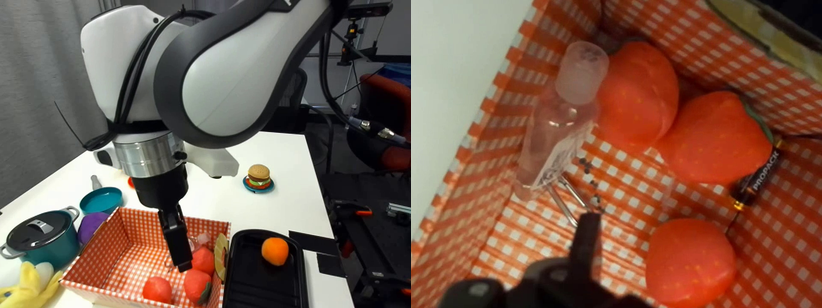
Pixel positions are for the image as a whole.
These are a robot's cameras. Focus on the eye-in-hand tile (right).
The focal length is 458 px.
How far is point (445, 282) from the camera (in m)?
0.23
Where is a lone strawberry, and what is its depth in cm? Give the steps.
Location: (690, 264)
Endpoints: (645, 264), (735, 264)
Apparent span = 735 - 645 = 90 px
True span ≈ 4.9 cm
Distance from the camera = focal length · true span / apparent span = 458 · 4.9 / 90 = 24.9 cm
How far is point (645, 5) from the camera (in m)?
0.20
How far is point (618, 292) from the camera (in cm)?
29.2
